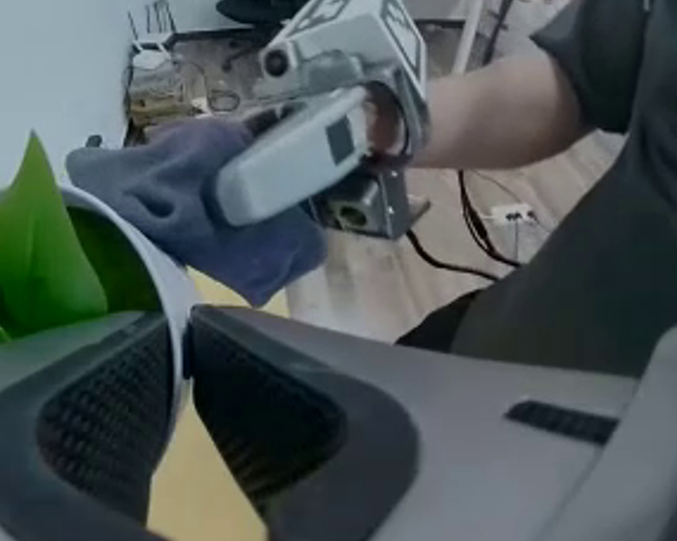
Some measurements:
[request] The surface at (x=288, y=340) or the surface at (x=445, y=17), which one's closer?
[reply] The surface at (x=288, y=340).
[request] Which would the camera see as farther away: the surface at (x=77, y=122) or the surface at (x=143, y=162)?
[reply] The surface at (x=77, y=122).
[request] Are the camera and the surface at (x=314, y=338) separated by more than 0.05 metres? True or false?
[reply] True.
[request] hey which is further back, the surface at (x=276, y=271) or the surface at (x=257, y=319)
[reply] The surface at (x=276, y=271).
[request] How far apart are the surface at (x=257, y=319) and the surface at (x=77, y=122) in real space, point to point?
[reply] About 1.251 metres.
